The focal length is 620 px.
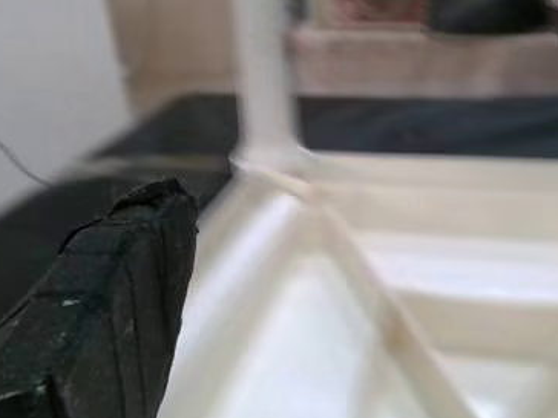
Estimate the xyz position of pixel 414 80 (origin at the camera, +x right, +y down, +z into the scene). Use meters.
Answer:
(0.229, -0.217, 1.021)

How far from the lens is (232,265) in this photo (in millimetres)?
336

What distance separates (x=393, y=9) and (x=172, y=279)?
1.000 metres

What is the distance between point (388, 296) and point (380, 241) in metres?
0.070

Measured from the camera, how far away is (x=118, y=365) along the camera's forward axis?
77mm

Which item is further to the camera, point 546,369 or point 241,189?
point 241,189

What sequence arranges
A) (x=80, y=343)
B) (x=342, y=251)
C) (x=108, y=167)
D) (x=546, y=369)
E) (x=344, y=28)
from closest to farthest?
(x=80, y=343) < (x=546, y=369) < (x=342, y=251) < (x=108, y=167) < (x=344, y=28)

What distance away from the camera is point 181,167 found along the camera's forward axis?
20.48 inches

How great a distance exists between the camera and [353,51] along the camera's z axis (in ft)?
3.408

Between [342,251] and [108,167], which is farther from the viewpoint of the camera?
[108,167]

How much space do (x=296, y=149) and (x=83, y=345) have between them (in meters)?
0.382

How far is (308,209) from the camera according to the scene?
39.1 centimetres

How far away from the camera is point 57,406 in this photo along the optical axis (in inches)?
2.57

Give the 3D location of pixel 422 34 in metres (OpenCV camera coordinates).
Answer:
(0.237, -0.290, 0.992)

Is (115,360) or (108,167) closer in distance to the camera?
(115,360)

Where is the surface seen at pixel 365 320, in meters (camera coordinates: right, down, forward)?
(0.041, 0.052, 0.297)

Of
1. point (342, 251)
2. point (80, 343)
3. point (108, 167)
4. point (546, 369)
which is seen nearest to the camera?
point (80, 343)

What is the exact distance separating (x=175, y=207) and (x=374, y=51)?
98.2cm

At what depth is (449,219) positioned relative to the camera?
1.221ft

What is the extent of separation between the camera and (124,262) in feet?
0.259

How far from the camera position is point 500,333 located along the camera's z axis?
0.886 feet

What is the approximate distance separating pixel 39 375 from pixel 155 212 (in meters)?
0.032

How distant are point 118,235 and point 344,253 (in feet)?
0.897
